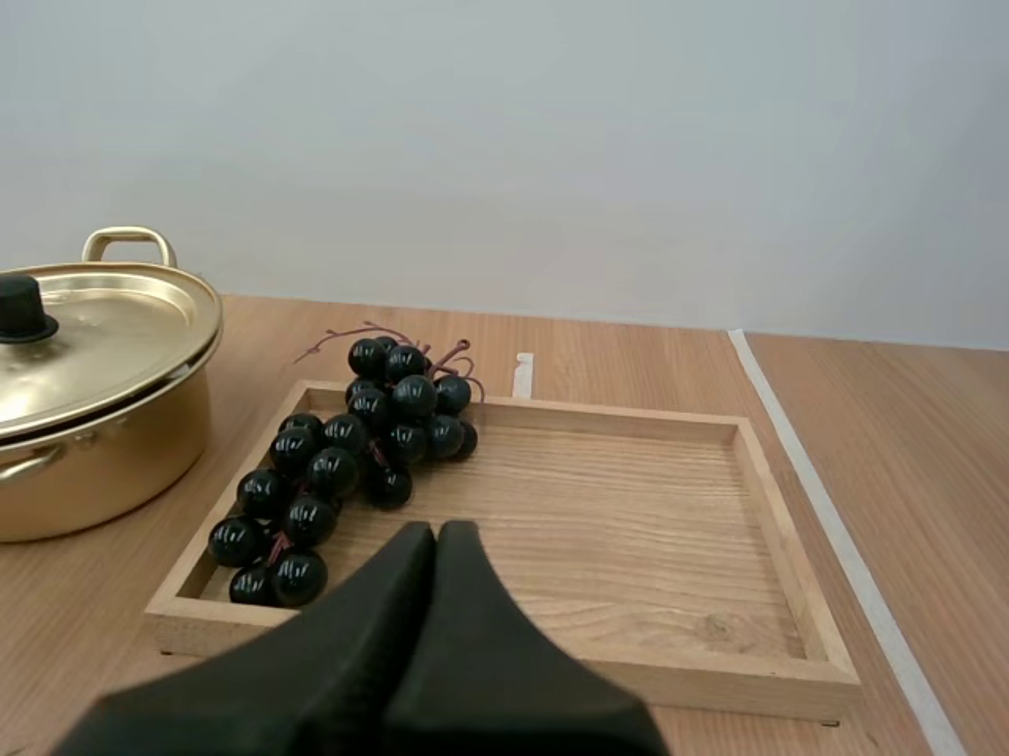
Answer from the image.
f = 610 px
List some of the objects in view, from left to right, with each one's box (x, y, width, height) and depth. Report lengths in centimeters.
gold pot with lid: [0, 227, 222, 315], 24.5 cm
wooden tray: [147, 383, 712, 338], 28.0 cm
black grape bunch: [208, 321, 276, 287], 28.5 cm

